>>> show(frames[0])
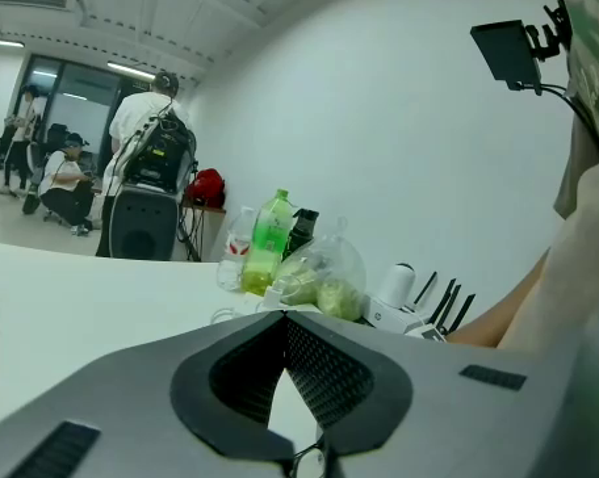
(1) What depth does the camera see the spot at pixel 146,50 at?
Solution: 73.9 inches
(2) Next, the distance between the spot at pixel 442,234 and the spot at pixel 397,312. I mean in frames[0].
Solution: 11.6 inches
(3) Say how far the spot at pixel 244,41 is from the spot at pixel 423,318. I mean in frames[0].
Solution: 126.3 inches
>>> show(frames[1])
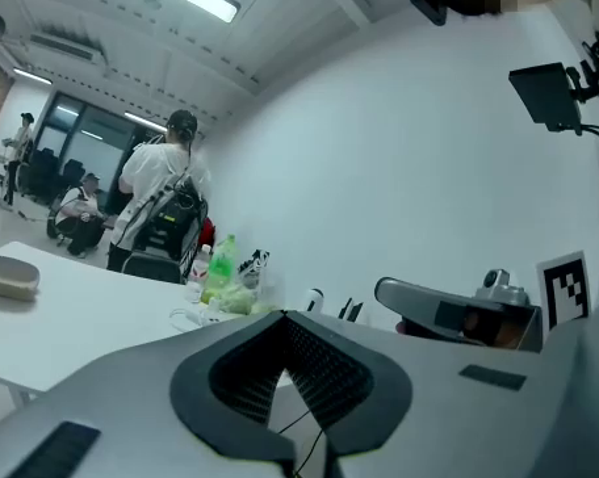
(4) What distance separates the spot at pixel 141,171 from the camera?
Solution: 31.6 inches
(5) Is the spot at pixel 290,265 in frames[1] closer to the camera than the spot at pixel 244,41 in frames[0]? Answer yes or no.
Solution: yes
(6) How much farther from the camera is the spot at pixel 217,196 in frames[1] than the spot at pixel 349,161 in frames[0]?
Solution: 51.1 inches
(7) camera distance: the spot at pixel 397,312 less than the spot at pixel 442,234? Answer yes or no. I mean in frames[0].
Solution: yes
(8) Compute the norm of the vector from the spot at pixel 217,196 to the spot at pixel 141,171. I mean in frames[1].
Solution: 52.0 inches
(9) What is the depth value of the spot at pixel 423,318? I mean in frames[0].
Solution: 18.6 inches
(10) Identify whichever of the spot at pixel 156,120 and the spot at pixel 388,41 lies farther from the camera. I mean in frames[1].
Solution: the spot at pixel 156,120
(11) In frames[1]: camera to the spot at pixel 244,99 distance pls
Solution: 98.0 inches
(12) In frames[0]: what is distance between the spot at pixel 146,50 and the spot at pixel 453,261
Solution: 178.5 inches
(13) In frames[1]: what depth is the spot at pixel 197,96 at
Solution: 101.7 inches
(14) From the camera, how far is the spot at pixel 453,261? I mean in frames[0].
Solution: 21.2 inches
